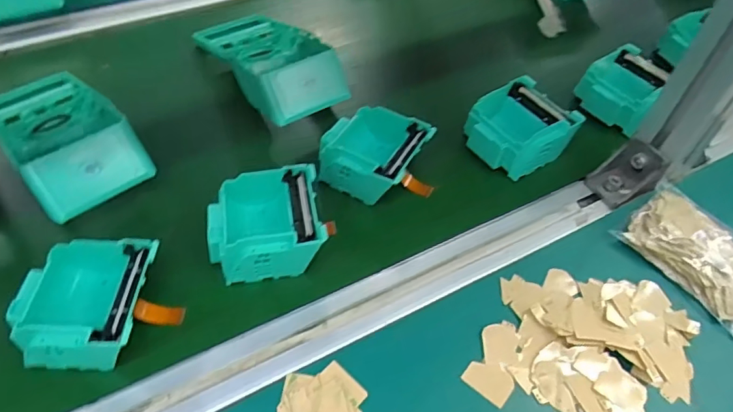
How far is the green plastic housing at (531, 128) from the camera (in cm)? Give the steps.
Endpoints: (478, 99), (558, 156)
True size: about 8.7 cm
Size in pixels = sqrt((558 - 478)^2 + (156 - 99)^2) = 98 px
Focal length: about 500 px
Distance = focal length * true size / size in pixels = 500 * 8.7 / 98 = 44.4 cm
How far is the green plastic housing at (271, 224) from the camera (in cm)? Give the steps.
Endpoints: (206, 226), (335, 226)
True size: about 9.4 cm
Size in pixels = 335 - 206 = 129 px
Distance = focal length * true size / size in pixels = 500 * 9.4 / 129 = 36.4 cm
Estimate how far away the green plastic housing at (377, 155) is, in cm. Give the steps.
Endpoints: (321, 137), (432, 136)
True size: about 9.3 cm
Size in pixels = sqrt((432 - 321)^2 + (137 - 136)^2) = 111 px
Distance = focal length * true size / size in pixels = 500 * 9.3 / 111 = 41.9 cm
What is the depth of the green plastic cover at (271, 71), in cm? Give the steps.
Endpoints: (192, 36), (350, 97)
True size: about 16.4 cm
Size in pixels = sqrt((350 - 192)^2 + (97 - 36)^2) = 169 px
Distance = focal length * true size / size in pixels = 500 * 16.4 / 169 = 48.5 cm
